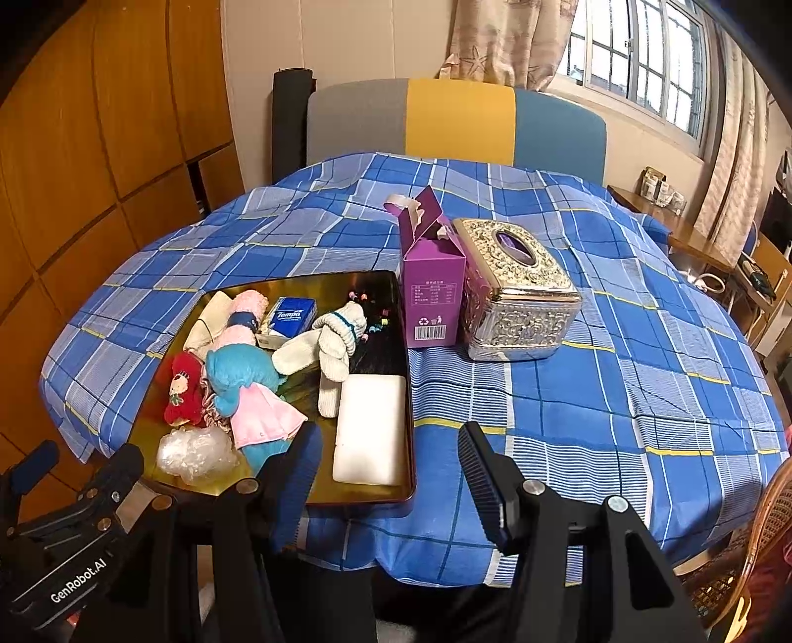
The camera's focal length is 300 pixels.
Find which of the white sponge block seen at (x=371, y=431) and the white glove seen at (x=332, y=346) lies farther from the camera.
The white glove, by depth.

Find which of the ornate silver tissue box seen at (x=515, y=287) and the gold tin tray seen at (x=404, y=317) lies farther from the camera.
The gold tin tray, by depth.

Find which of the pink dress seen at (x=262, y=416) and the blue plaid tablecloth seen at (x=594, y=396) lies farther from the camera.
The blue plaid tablecloth, by depth.

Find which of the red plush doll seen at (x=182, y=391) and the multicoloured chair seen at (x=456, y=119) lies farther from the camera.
The multicoloured chair, by depth.

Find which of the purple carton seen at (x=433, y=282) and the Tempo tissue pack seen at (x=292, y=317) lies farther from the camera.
The Tempo tissue pack, by depth.

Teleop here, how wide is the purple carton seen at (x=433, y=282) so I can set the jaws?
Around 0.064 metres, I'd say.

